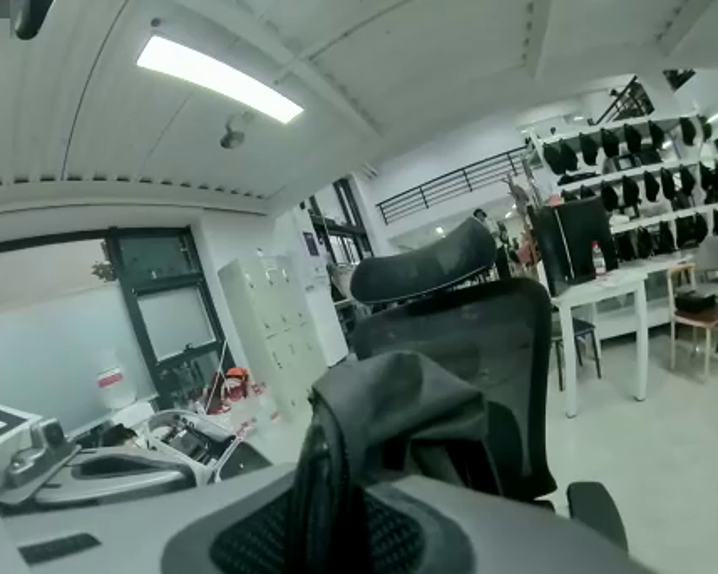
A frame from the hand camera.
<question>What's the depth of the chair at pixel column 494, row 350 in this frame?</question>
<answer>approximately 0.56 m</answer>
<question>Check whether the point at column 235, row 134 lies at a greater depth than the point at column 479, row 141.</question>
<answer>no</answer>
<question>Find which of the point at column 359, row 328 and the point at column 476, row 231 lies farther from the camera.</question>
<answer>the point at column 359, row 328</answer>
